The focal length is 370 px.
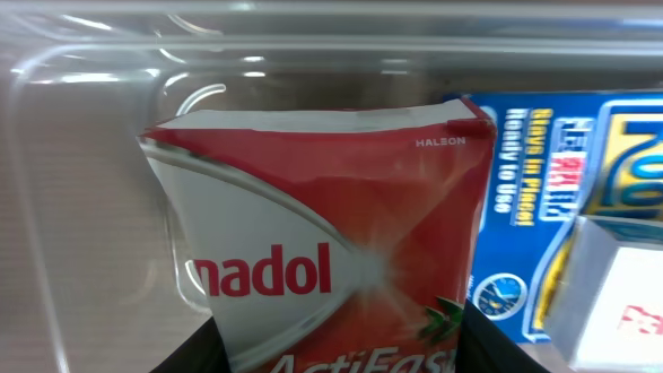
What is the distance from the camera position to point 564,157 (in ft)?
0.404

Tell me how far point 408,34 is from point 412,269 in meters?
0.109

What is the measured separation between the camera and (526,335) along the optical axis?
14.7 centimetres

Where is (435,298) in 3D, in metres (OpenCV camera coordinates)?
(0.020, 0.021, 0.069)

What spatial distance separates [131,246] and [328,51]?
12.3 centimetres

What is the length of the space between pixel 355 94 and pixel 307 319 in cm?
10.4

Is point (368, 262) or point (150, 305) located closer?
point (368, 262)

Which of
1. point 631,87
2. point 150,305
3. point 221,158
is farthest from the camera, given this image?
point 150,305

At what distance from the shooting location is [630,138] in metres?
0.122

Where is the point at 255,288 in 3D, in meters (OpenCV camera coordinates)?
(-0.014, 0.018, 0.067)

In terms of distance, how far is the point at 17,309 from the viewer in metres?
0.175

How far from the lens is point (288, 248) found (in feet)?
0.215

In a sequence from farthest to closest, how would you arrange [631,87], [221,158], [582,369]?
[631,87], [582,369], [221,158]

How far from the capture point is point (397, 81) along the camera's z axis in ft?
0.488

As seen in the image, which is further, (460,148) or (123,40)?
(123,40)

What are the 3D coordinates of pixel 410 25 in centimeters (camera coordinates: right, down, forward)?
(3.1, -6.3, 14.3)

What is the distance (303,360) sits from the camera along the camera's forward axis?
0.069m

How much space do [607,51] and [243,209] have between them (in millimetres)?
163

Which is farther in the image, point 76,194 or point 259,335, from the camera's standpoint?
point 76,194

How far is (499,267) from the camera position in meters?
0.136

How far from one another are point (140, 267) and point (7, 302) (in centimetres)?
6.7

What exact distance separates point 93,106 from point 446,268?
5.99 inches

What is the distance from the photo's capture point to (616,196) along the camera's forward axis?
0.128 m
